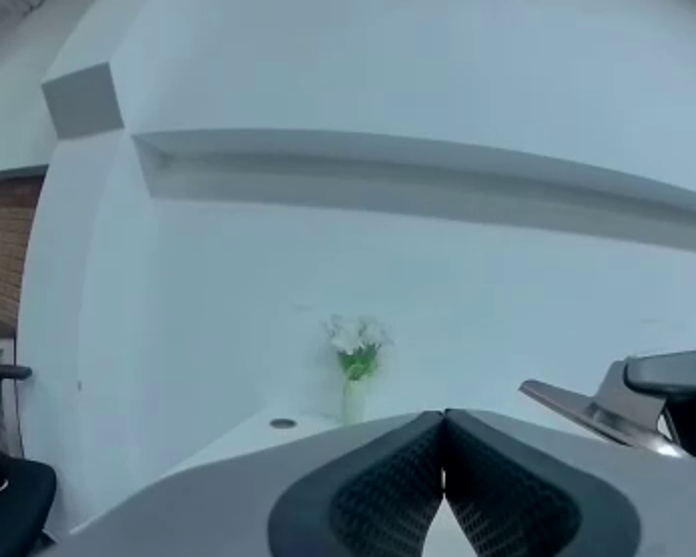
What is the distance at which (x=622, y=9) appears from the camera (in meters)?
0.631

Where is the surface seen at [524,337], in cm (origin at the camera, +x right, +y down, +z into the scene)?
(49.7, 18.4, 76.8)

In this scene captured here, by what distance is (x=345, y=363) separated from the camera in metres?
0.733

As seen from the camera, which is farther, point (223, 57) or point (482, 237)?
point (223, 57)

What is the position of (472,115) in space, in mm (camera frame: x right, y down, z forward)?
(317, -453, 707)

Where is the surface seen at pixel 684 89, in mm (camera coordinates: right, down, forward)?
(1221, -740, 546)

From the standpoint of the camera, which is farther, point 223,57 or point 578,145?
point 223,57

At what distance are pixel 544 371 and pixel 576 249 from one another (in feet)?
1.323

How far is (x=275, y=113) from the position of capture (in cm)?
82.7

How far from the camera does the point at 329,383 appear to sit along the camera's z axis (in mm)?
873

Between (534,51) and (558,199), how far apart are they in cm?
51.4

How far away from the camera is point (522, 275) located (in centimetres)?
78.9

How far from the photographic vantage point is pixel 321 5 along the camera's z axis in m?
0.869

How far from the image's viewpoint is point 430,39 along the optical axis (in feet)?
2.512

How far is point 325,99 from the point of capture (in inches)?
31.53

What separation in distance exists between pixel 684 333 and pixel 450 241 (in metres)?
0.939

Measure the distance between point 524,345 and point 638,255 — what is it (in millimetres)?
535

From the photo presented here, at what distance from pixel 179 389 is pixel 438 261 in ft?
3.021

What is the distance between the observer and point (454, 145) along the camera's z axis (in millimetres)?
724

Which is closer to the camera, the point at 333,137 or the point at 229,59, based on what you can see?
the point at 333,137

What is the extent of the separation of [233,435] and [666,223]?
150.5cm
